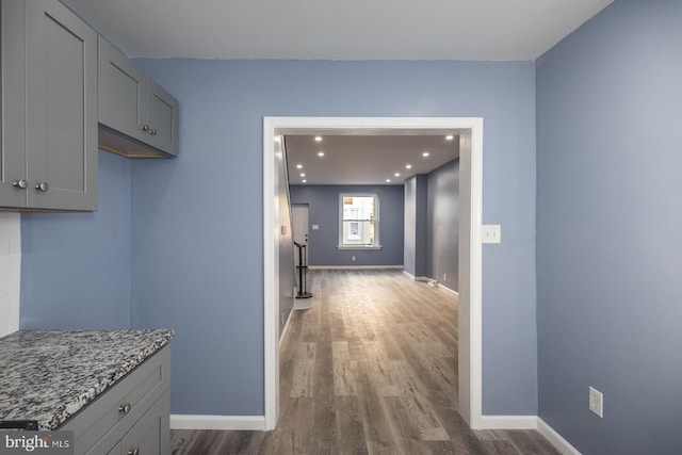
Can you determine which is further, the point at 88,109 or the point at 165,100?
the point at 165,100

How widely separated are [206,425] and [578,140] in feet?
9.73

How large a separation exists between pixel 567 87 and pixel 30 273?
10.0ft

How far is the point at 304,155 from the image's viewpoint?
6.07 m

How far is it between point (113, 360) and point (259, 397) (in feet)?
4.26

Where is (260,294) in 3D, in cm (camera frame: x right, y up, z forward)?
(-56, -46, 229)

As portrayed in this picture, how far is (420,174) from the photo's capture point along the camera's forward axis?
8383mm

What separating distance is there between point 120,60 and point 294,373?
8.89 feet

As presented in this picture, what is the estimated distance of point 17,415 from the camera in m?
0.86

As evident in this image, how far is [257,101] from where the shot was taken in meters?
2.28

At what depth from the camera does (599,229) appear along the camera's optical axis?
1775mm

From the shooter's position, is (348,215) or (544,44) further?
(348,215)

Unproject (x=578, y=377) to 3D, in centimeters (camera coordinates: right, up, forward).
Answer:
(138, -87, 193)

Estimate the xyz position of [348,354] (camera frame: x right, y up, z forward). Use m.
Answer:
(0.09, -1.37, 3.56)

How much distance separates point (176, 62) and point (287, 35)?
85 centimetres

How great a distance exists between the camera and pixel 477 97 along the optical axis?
2.30 m

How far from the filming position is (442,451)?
2.04 meters

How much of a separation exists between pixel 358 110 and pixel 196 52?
44.9 inches

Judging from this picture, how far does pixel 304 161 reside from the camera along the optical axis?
263 inches

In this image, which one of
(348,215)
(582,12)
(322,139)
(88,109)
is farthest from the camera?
(348,215)

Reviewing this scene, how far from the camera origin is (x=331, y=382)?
2.92m

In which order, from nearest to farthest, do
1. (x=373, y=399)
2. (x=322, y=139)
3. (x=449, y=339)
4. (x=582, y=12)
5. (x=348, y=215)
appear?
(x=582, y=12) → (x=373, y=399) → (x=449, y=339) → (x=322, y=139) → (x=348, y=215)

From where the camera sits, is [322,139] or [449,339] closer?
[449,339]
